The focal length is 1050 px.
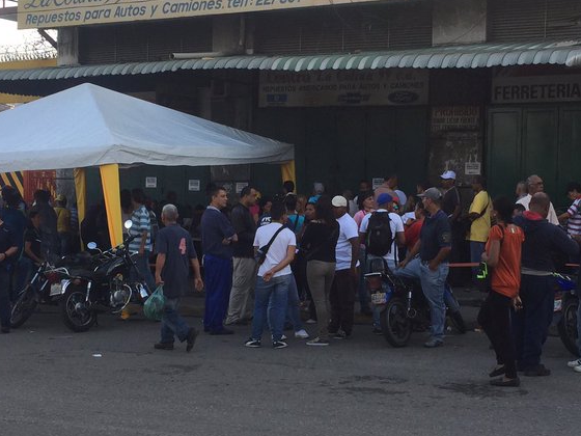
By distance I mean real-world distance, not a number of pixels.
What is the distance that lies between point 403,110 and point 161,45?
5.40 meters

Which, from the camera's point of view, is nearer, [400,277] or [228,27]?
[400,277]

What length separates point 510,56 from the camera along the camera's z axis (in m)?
15.6

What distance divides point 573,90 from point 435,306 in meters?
7.11

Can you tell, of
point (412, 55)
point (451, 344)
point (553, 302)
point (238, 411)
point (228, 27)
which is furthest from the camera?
point (228, 27)

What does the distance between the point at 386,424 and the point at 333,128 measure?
12.9 meters

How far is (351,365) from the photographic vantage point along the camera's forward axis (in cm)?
1046

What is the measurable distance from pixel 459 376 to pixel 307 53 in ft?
35.3

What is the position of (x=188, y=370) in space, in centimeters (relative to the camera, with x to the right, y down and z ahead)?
(-100, 149, 1032)

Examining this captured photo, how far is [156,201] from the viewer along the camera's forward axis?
21251 millimetres

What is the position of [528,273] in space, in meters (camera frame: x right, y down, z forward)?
(2.23, 0.52, 9.79)

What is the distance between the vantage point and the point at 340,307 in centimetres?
1236

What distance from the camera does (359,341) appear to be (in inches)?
483

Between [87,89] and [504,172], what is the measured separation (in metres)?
7.24

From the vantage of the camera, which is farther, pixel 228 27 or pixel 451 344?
pixel 228 27

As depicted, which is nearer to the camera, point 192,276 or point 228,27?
point 192,276

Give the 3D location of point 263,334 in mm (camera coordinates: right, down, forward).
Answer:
(-328, 1400, 12603)

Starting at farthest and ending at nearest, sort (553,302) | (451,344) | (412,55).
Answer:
(412,55) > (451,344) > (553,302)

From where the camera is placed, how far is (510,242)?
9285 millimetres

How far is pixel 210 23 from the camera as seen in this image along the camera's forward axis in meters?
20.7

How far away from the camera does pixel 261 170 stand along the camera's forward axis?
21.3m

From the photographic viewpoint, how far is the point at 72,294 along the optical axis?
1335 cm

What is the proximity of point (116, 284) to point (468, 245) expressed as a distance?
566 centimetres
